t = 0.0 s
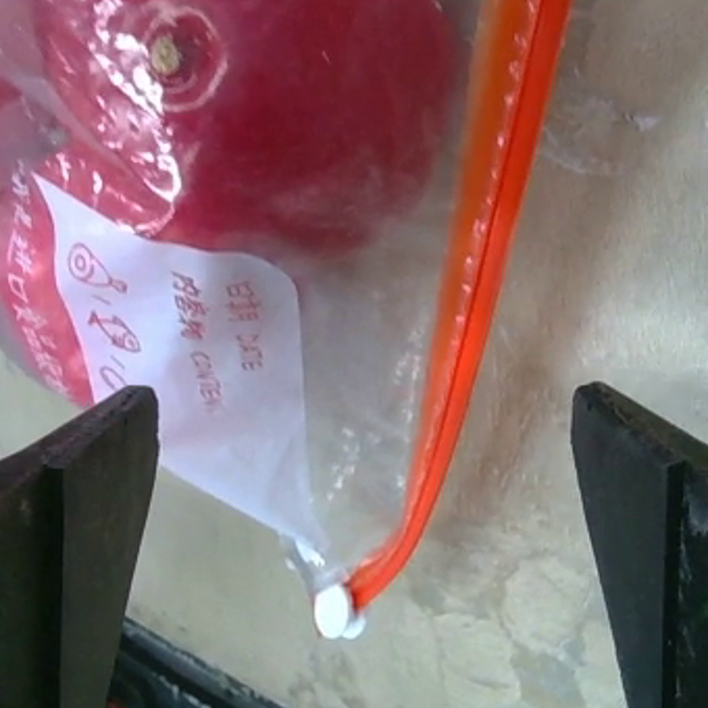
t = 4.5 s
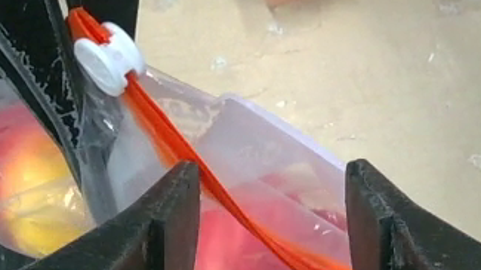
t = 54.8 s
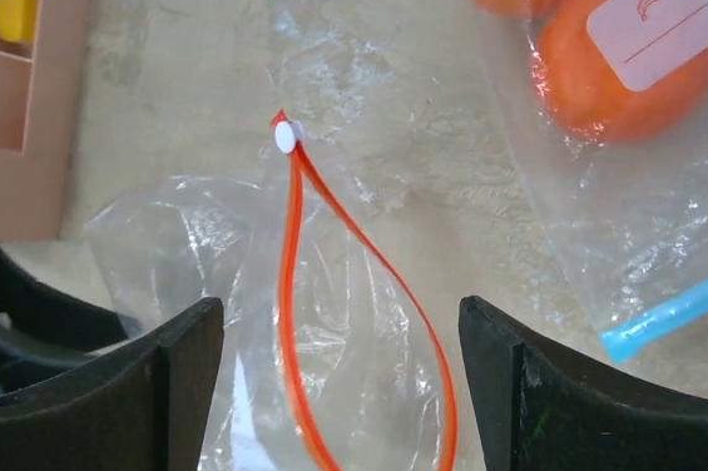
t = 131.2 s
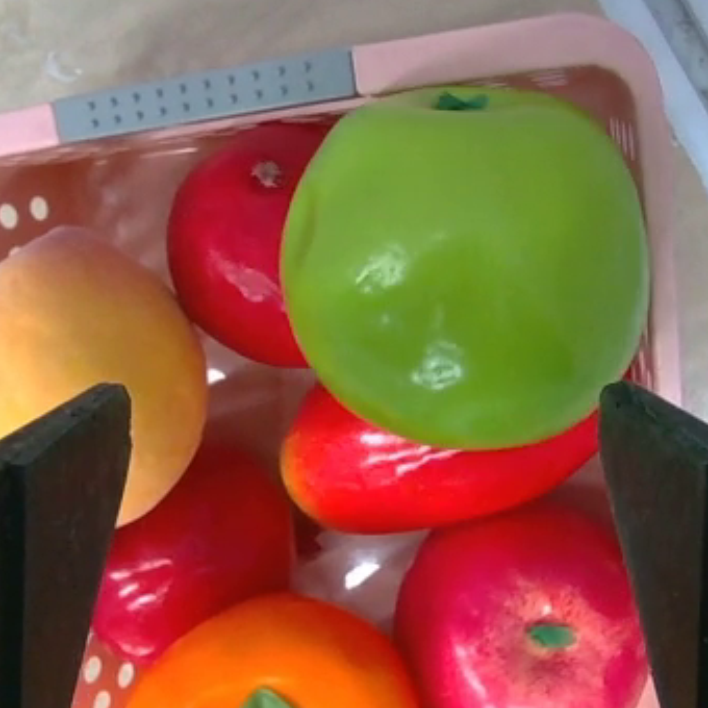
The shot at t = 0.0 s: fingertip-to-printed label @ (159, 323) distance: 4.5 centimetres
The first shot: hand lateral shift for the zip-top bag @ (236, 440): left: 3.0 centimetres
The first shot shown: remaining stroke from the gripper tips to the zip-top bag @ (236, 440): 1.7 centimetres
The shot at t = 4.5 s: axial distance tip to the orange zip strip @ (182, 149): 0.5 centimetres
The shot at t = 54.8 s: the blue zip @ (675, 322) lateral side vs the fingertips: right
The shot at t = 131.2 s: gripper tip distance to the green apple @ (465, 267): 3.0 centimetres
